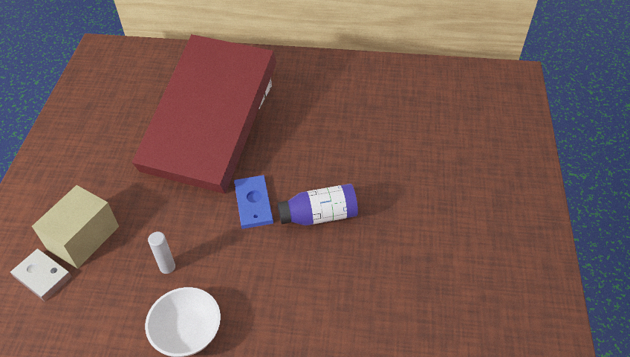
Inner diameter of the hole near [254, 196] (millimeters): 22
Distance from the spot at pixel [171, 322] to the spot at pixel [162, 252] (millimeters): 85
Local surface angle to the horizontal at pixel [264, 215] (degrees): 0
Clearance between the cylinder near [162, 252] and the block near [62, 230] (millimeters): 89
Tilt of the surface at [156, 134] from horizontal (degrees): 16
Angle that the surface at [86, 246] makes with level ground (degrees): 90
